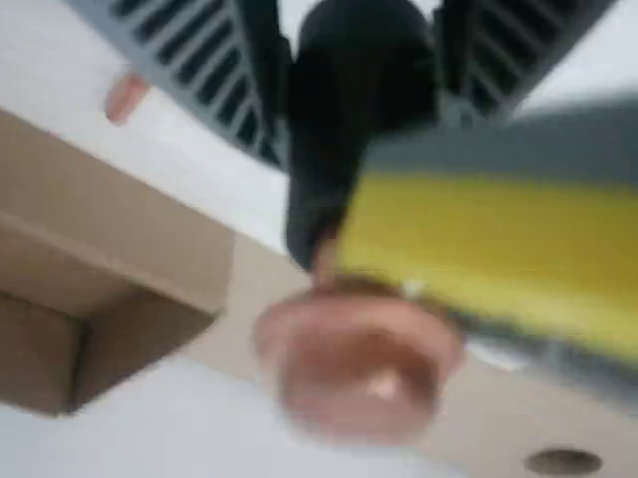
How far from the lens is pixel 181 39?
0.251ft

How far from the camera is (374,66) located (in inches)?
3.83

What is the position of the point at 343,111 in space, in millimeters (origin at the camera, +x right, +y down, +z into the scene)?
(3, -27, 95)

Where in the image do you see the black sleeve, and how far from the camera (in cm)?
[349,149], 9.3 cm

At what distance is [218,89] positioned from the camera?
8.6cm

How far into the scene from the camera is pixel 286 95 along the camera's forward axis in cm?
10.3

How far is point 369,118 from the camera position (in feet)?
0.308

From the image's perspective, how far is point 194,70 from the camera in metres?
0.080

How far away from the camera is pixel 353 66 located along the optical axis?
98 mm

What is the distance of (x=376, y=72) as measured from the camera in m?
0.097
